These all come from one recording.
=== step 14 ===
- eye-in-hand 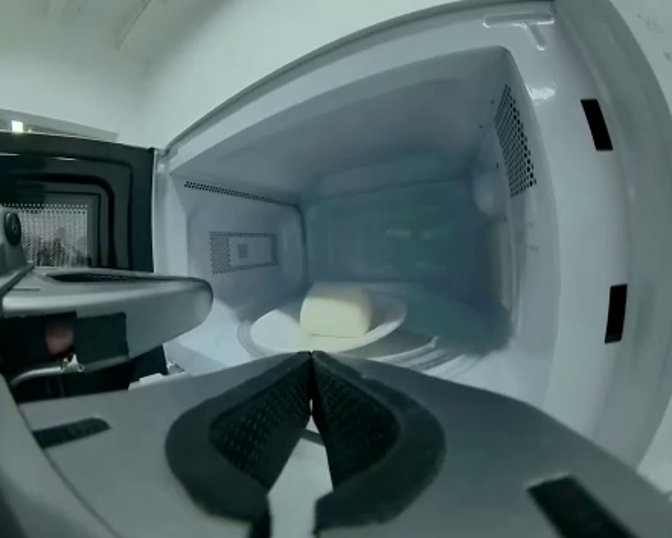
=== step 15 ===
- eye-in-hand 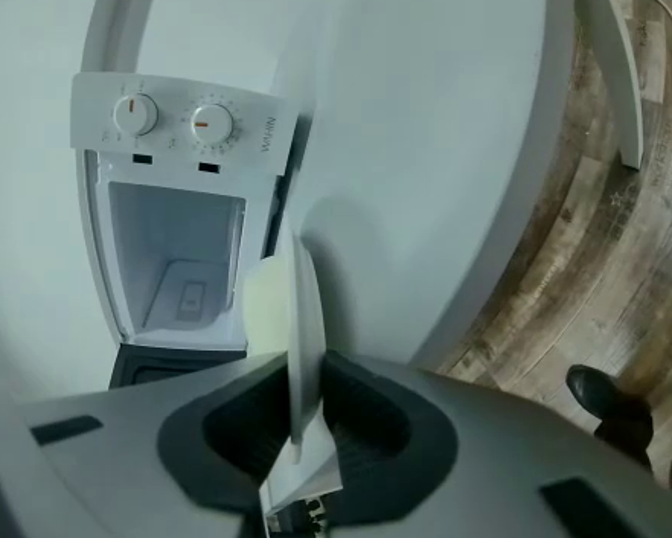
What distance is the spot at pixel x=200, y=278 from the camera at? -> 522 millimeters.
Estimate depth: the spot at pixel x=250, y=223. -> 279 millimeters.
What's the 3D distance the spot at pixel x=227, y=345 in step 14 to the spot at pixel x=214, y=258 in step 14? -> 118 millimeters.
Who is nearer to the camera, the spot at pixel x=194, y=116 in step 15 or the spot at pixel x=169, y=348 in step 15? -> The spot at pixel x=194, y=116 in step 15.
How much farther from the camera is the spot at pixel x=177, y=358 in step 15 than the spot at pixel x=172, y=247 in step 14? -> 140 millimeters.
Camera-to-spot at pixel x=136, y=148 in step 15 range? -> 153 millimeters.
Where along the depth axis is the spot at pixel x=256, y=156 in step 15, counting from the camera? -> 204 millimeters.
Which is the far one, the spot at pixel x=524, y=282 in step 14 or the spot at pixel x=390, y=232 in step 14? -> The spot at pixel x=390, y=232 in step 14.
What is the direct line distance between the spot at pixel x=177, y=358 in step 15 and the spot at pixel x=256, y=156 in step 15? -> 359 millimeters.
